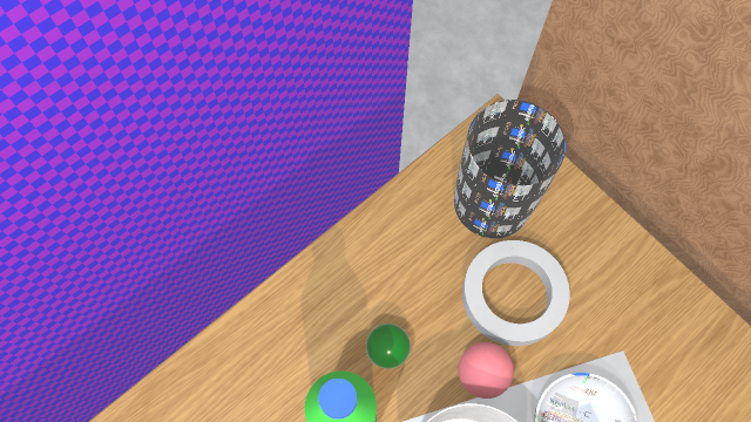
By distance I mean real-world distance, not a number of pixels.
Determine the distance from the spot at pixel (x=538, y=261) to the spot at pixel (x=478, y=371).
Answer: around 5.9 inches
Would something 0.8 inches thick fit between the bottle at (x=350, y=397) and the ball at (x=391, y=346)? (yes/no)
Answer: yes
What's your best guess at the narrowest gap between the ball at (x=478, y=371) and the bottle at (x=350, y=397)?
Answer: around 3.7 inches
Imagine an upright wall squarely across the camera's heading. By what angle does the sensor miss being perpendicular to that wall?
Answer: around 22°
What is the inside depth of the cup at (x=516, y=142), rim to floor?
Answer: around 5.8 inches
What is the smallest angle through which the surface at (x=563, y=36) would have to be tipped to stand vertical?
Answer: around 0°
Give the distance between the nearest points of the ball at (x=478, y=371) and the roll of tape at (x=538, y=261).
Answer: around 0.4 inches
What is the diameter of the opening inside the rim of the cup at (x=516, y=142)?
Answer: around 3.7 inches
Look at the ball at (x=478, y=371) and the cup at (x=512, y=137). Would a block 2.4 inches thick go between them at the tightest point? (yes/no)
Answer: yes
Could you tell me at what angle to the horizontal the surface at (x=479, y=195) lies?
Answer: around 90°
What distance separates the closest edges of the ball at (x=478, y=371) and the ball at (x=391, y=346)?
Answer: around 2.0 inches
